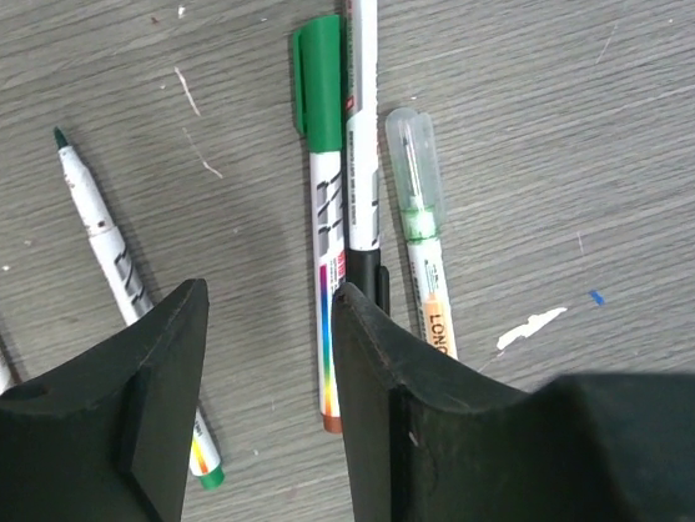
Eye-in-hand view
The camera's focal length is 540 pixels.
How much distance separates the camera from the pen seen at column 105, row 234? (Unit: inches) Looking through the camera, the pen seen at column 105, row 234 is about 6.8 inches away.
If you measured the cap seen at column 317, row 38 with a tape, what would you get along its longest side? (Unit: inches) The object referred to as the cap seen at column 317, row 38 is roughly 1.6 inches long.
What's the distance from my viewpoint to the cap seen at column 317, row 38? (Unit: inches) Seen from the camera, the cap seen at column 317, row 38 lies at a depth of 6.5 inches.
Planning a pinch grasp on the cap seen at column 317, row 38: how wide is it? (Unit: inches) A gripper closing on the cap seen at column 317, row 38 needs an opening of about 0.6 inches.
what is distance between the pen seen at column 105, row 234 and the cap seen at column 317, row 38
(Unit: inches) The actual distance between the pen seen at column 105, row 234 and the cap seen at column 317, row 38 is close to 3.6 inches.
